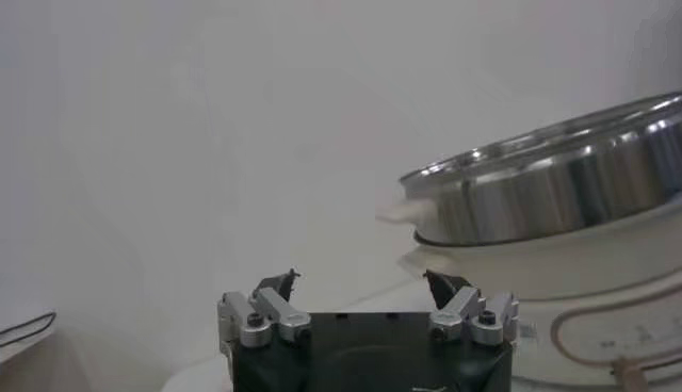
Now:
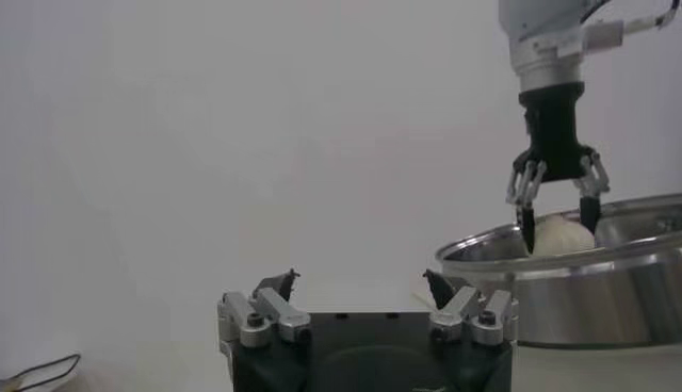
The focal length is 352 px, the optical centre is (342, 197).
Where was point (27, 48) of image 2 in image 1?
out of view
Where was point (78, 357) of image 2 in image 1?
[53, 315]
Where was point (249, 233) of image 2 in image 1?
[217, 180]
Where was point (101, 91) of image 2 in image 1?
[34, 34]
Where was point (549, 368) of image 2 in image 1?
[500, 262]
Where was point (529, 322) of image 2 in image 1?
[481, 223]
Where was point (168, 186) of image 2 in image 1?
[126, 137]
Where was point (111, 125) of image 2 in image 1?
[52, 73]
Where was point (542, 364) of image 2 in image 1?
[494, 260]
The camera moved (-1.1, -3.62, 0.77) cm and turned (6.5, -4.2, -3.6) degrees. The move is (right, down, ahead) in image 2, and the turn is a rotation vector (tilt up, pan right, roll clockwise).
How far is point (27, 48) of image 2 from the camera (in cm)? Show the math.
Match in image 1: out of view, so can't triangulate
Estimated depth ≈ 58.8 cm
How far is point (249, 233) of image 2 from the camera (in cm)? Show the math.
Match in image 1: (217, 180)
Lens distortion: small
Corrected for the turn = (217, 180) rotated by (-6.5, 4.2, 3.6) degrees = (245, 213)
Parallax in y = 213 − 233 = -20 px
Pixels from centre = 213 − 197 = 16 px
Depth = (focal length × move down − pixels from centre × move ahead) ÷ parallax = (352 × (-3.62) − 16 × 0.77) ÷ (-20) = (-1274.24 − 12.32) ÷ (-20) = -1286.56 ÷ (-20) = 64.3 cm
